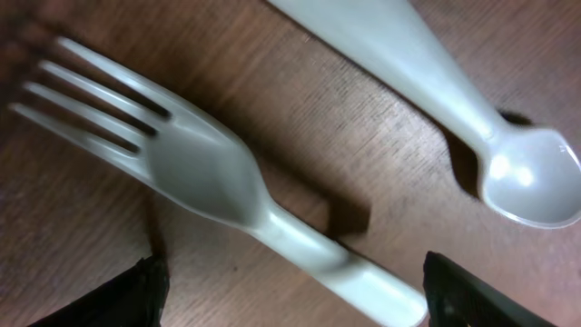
Operator: I'm wondering how far the surface at x=124, y=94 is from the surface at x=318, y=61. I need it in centimeters.
Robot: 4.9 cm
Operator: I'm wondering how far the surface at x=402, y=42 is from the surface at x=270, y=222. I need it in centimeters.
Robot: 6.0 cm
Operator: I'm wondering how far the surface at x=175, y=71 is from the surface at x=418, y=259. I need it in centimeters.
Robot: 11.6 cm
Operator: How far away does the surface at x=369, y=274 sit from the point where this was shot, in centimeters?
Robot: 11.2 cm
Operator: how much behind the surface at x=270, y=222 is the surface at x=418, y=259
I need it in centimeters.
Robot: 3.6 cm
Operator: Can you tell how far the surface at x=402, y=42 is from the camera, in centimeters?
Robot: 7.1 cm
Operator: Can you tell how far the surface at x=318, y=61 is from the camera, in centimeters?
Robot: 7.8 cm
